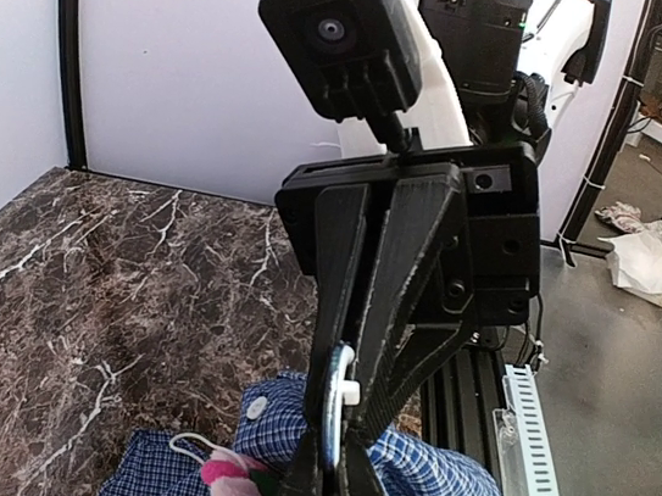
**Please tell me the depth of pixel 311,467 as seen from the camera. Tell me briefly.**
About 7.4 centimeters from the camera.

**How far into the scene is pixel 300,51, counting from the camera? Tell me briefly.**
Estimated at 11.4 centimeters.

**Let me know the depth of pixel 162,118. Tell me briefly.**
Maybe 72.4 centimeters.

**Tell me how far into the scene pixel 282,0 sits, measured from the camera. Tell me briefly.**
The camera is 10.1 centimeters from pixel 282,0.

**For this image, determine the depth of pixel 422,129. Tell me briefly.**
Somewhere near 15.8 centimeters.

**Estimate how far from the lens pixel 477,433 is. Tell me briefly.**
Close to 40.5 centimeters.

